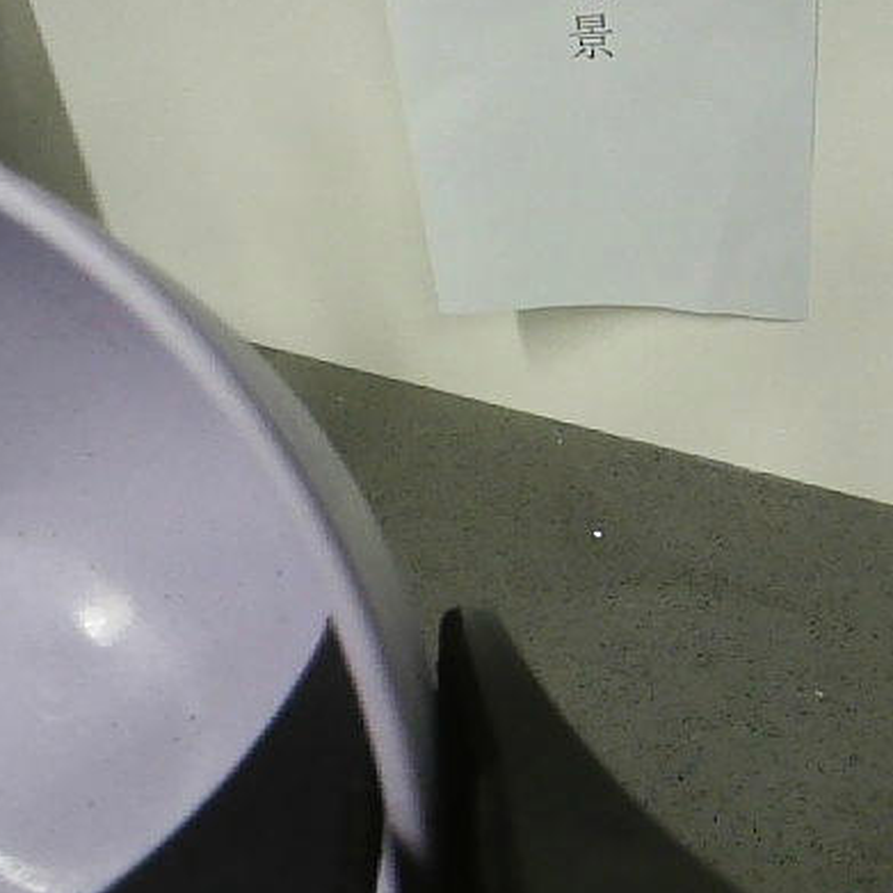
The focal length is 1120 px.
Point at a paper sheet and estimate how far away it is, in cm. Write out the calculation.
Position in the image: (606, 55)
Edges: (407, 108), (811, 108)
Apparent size = 811 - 407 = 404 px
Physical size ≈ 20.1 cm
Distance = focal length * physical size / apparent size = 1120 * 20.1 / 404 = 55.7 cm
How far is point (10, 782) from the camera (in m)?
0.16
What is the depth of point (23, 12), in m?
0.86
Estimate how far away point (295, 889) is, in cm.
6.6
